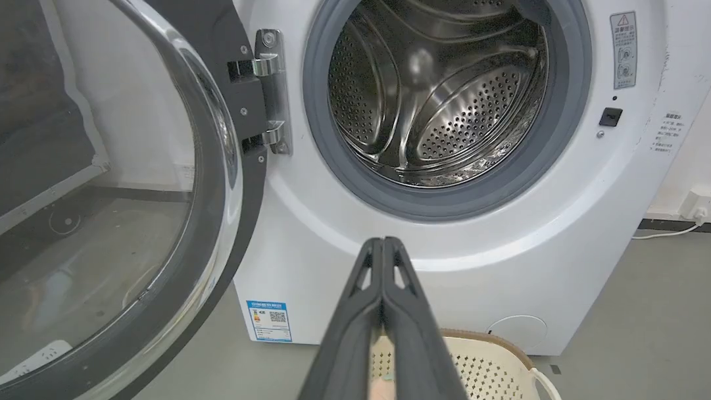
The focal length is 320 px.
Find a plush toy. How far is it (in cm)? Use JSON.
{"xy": [383, 392], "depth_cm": 42.6}
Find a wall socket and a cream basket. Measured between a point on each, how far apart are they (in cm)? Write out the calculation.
Wall socket: at (699, 199), depth ≈ 99.9 cm
Cream basket: at (500, 375), depth ≈ 51.8 cm
Offset across the image ≈ 89.8 cm
Depth offset = 99.9 - 51.8 = 48.1 cm
Straight-line distance = sqrt(offset across the image^2 + depth offset^2) = sqrt(89.8^2 + 48.1^2) = 101.9 cm
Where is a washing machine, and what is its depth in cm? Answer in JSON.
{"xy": [293, 127], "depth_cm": 40.6}
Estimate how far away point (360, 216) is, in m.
0.477
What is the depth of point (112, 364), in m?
0.236
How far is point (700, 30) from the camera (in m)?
0.315
